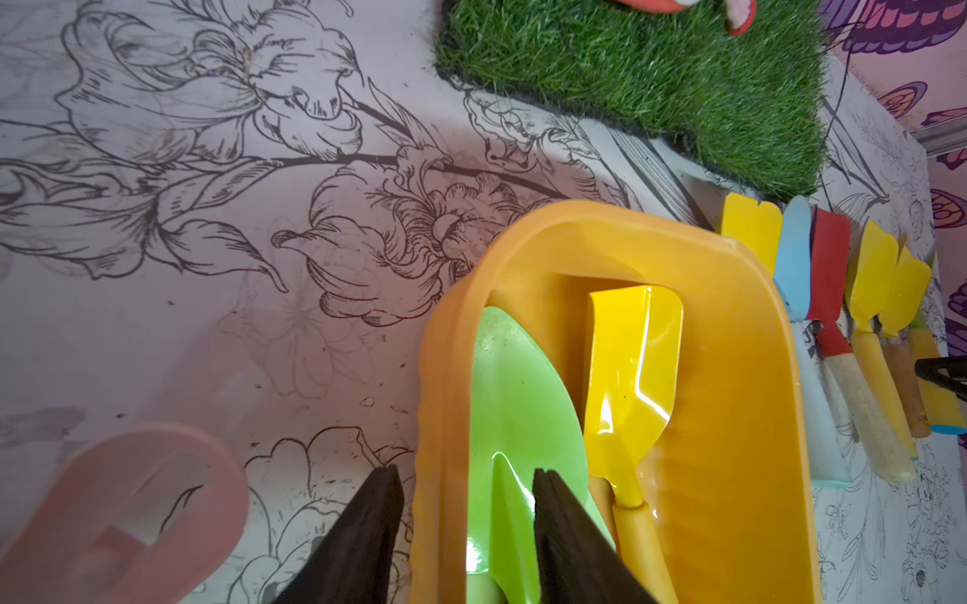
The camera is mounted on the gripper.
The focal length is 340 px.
Question: In gripper-forward terms, how far away is the shallow yellow plastic storage box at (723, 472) from the tips? Tell me briefly.
Answer: Around 4.0 cm forward.

Question: Estimate how far the shallow yellow plastic storage box sits to the left or right of the gripper tips. Tell me briefly.
Answer: Looks like 11.4 cm right.

